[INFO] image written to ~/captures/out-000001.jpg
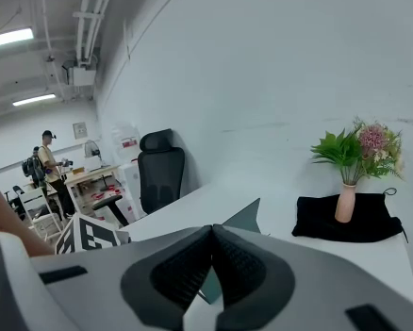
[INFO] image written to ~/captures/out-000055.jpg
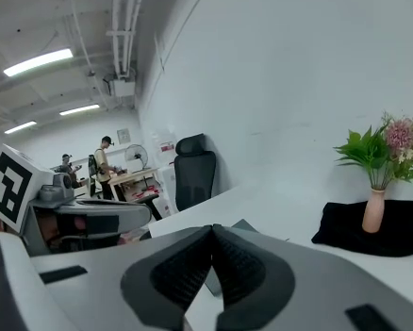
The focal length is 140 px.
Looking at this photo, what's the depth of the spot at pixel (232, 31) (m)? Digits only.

0.576

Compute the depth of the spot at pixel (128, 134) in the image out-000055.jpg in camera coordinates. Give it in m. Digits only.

4.394

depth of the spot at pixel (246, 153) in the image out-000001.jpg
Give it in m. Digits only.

0.658

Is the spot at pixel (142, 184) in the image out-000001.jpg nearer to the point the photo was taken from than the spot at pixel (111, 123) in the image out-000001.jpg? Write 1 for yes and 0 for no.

1

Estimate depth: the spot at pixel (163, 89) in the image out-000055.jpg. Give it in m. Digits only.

1.722

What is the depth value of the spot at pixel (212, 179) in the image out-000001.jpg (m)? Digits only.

0.881

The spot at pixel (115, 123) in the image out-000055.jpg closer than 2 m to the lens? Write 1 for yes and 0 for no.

0

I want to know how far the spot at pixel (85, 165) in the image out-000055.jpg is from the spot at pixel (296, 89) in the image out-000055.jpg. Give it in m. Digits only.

5.581

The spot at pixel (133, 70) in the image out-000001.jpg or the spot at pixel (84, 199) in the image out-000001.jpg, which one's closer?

spot at pixel (133, 70) in the image out-000001.jpg

